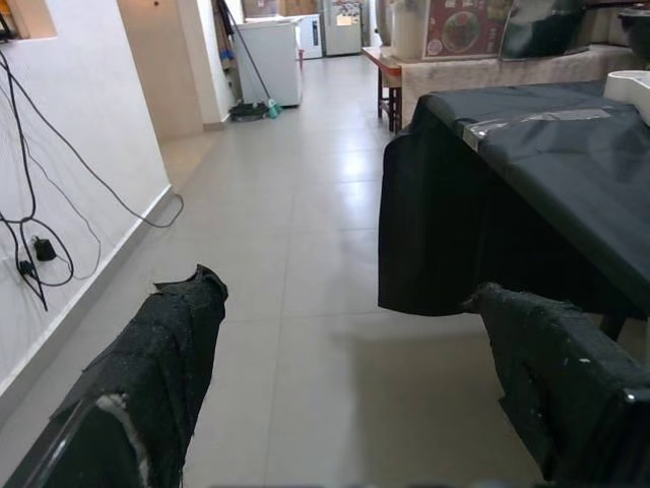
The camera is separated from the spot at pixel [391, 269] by 95 centimetres.
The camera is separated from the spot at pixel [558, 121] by 49 centimetres.
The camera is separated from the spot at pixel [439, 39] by 102 centimetres.
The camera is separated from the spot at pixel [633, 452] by 6 centimetres.
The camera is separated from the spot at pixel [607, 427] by 6 centimetres.
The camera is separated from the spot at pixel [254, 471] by 88 centimetres.
